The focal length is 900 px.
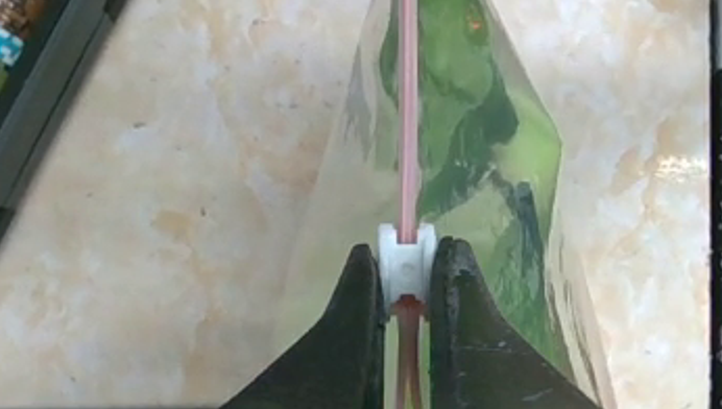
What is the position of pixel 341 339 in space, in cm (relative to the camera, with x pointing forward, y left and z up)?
(10.3, 0.2, -1.5)

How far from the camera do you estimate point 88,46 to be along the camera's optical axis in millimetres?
477

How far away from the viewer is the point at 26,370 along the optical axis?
18.40 inches

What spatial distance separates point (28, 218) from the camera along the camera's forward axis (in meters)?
0.48

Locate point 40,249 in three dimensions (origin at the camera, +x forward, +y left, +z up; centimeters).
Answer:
(47.8, 16.5, -2.2)

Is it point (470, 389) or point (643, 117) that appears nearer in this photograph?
point (470, 389)

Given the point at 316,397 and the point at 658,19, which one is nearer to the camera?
the point at 316,397

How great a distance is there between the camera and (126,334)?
0.47 metres

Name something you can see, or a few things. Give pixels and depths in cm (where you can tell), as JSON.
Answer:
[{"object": "zipper", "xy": [410, 42]}, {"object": "white slider", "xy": [410, 257], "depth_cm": 13.8}]

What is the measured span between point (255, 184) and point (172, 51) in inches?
3.50

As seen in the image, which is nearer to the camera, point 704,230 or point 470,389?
point 470,389

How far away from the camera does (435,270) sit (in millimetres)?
132

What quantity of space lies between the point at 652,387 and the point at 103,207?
0.29 metres

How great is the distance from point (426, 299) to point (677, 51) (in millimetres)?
404

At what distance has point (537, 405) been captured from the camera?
8.5 centimetres

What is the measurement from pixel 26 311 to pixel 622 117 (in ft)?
1.06

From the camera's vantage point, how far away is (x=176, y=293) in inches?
18.46

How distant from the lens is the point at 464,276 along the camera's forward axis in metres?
0.13
